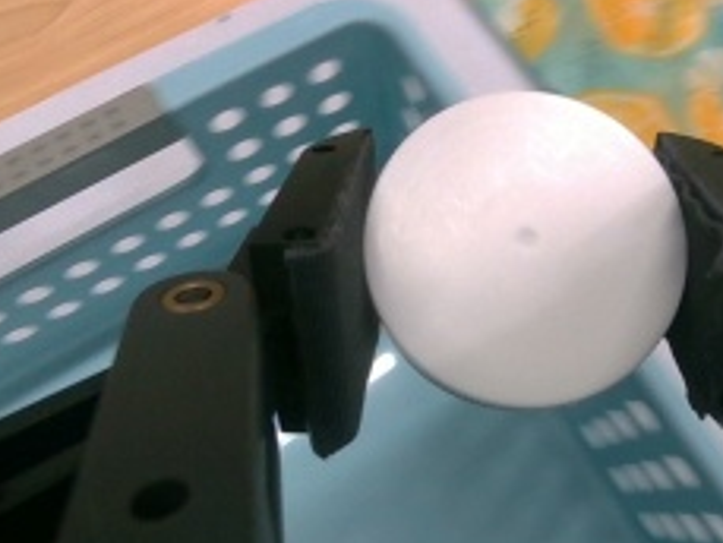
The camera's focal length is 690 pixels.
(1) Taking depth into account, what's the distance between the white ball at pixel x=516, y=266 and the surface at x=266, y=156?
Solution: about 14.5 cm
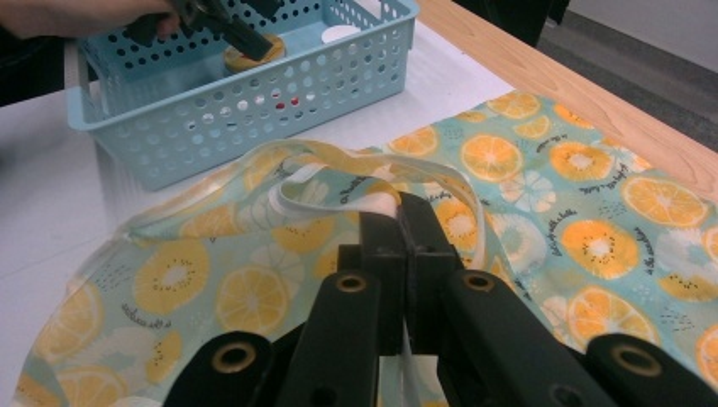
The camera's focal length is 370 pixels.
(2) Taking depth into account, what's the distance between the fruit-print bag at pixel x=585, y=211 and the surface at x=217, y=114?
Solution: about 29.4 cm
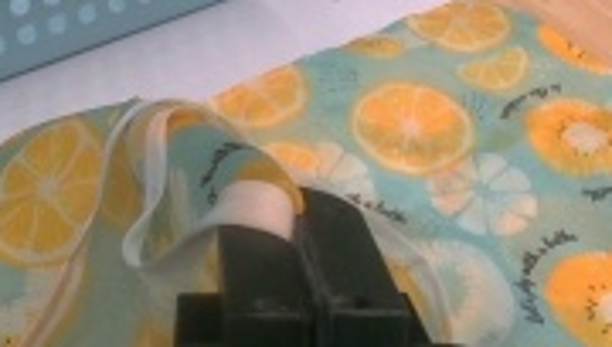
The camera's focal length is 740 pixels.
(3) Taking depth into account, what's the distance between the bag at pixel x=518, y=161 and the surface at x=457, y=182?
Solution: about 2.8 cm
